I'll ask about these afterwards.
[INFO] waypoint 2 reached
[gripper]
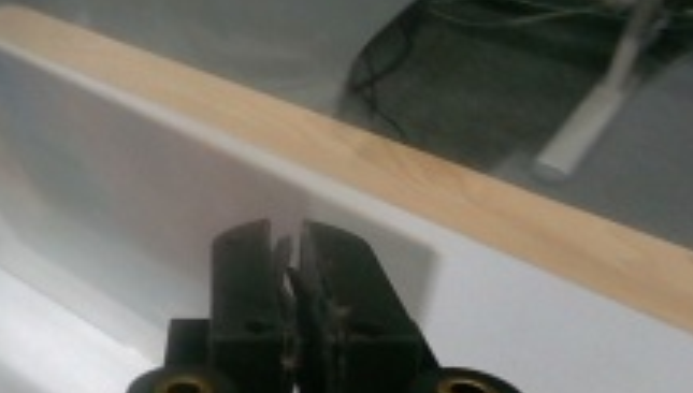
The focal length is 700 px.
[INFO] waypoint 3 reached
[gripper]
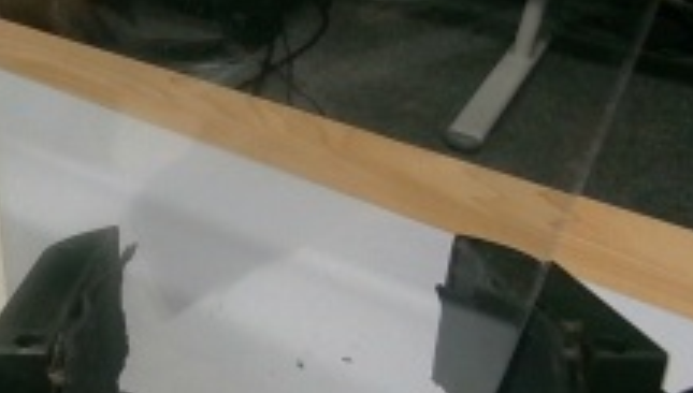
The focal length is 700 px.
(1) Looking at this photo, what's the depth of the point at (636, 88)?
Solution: 67.7 inches
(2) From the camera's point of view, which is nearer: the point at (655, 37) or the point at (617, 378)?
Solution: the point at (617, 378)
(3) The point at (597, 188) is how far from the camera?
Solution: 56.5 inches
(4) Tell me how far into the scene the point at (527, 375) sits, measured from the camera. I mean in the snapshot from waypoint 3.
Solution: 3.4 inches
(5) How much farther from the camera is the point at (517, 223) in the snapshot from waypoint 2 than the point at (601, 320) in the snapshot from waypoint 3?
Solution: 13.0 inches
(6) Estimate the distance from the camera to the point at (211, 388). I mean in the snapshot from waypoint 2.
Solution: 2.8 inches
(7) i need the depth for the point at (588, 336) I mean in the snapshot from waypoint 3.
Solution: 3.2 inches
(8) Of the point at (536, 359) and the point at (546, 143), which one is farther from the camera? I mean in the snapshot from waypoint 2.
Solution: the point at (546, 143)
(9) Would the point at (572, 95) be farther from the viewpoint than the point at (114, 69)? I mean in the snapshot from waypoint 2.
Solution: yep
